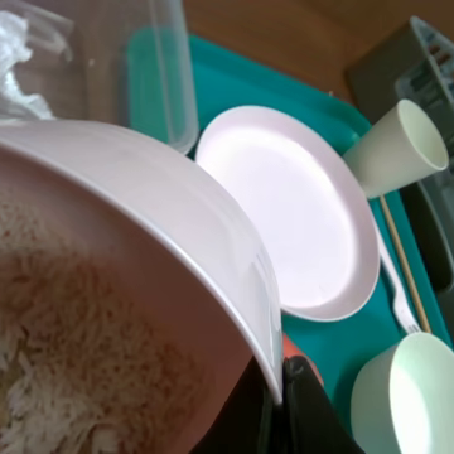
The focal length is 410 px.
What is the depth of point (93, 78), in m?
0.280
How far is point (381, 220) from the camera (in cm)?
43.8
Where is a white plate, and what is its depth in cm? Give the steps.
Pixel: (271, 162)
Edge pixels: (239, 107), (357, 310)
Apparent span = sqrt((357 - 239)^2 + (310 - 107)^2) = 235 px
Physical span: about 18.6 cm
Depth = focal length * physical span / apparent span = 410 * 18.6 / 235 = 32.5 cm
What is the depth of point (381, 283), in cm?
38.9
